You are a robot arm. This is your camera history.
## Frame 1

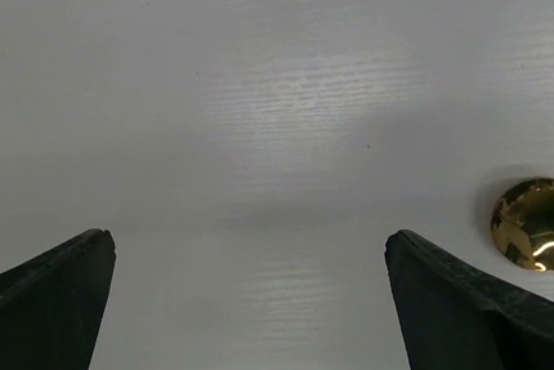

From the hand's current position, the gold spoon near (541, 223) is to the right.
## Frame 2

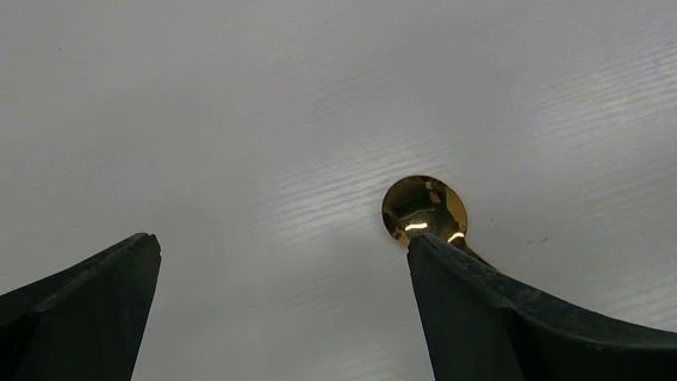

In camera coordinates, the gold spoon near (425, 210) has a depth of 9 inches.
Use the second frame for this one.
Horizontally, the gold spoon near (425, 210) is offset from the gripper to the right.
